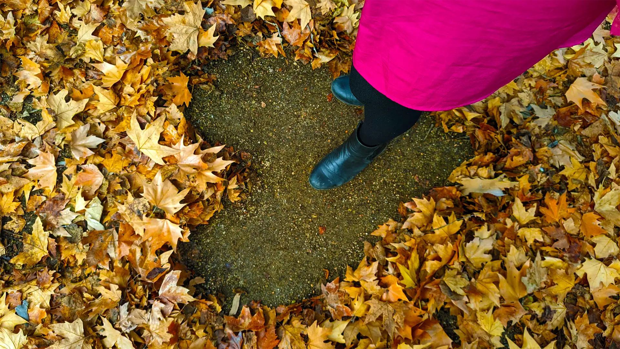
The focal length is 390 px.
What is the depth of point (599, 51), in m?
1.271
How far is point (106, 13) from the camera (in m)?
1.208
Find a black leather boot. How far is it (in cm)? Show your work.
Location: (343, 163)
Edge pixels: (310, 185), (386, 142)
Apparent size = sqrt((386 - 310)**2 + (185 - 142)**2) = 87 px
Actual size ~ 25.1 cm
Distance from the camera = focal length * actual size / apparent size = 390 * 25.1 / 87 = 112.5 cm
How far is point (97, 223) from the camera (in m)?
1.099
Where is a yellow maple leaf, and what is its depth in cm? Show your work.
Location: (485, 185)
Edge pixels: (459, 188), (518, 183)
Apparent size = sqrt((518 - 459)**2 + (188 - 183)**2) = 59 px
Actual size ~ 17.9 cm
Distance from the camera = focal length * actual size / apparent size = 390 * 17.9 / 59 = 118.3 cm
